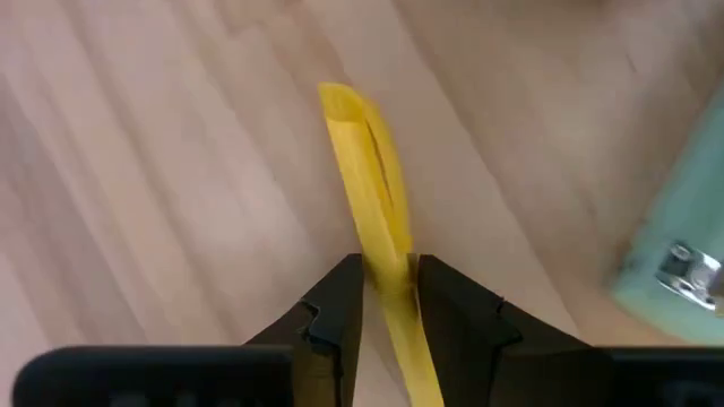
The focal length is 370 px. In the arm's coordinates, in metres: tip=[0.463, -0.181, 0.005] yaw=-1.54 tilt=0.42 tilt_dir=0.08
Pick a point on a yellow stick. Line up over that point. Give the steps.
Yellow stick: pixel (370, 170)
Where the gripper would land: (396, 268)
Gap right in the picture ≈ -0.008 m
Gap up in the picture ≈ 0.027 m
Picture right, in the arm's axes = (cos(yaw), sin(yaw)) = (cos(-1.54), sin(-1.54)) = (0.031, -1.000)
Picture up, in the arm's axes = (-sin(yaw), cos(yaw)) = (1.000, 0.031)
Move = gap right × picture right + gap up × picture up = -0.008 × (0.031, -1.000) + 0.027 × (1.000, 0.031) = (0.027, 0.009) m
Target = tip + move = (0.463, -0.181) + (0.027, 0.009) = (0.490, -0.172) m
Length of the move = √(0.027² + 0.009²) = 0.028 m
Lined up already (within 0.02 m)? 0.028 ≥ 0.02, so no
